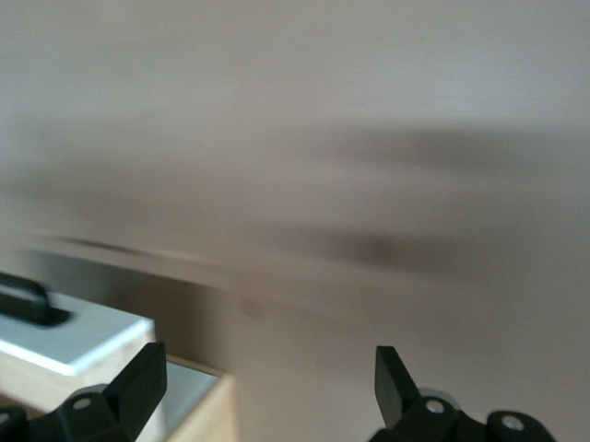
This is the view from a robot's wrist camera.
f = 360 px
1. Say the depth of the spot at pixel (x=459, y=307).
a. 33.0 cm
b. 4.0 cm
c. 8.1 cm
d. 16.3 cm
a
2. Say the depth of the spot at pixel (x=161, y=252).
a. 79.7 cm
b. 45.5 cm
b
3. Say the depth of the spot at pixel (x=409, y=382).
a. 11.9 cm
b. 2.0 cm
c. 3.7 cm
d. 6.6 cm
a
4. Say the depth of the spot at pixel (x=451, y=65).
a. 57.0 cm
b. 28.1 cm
b
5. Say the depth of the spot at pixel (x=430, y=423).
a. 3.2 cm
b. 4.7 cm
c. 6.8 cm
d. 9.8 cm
d
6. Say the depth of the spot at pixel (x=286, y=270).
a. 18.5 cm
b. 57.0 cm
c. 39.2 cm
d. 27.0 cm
c
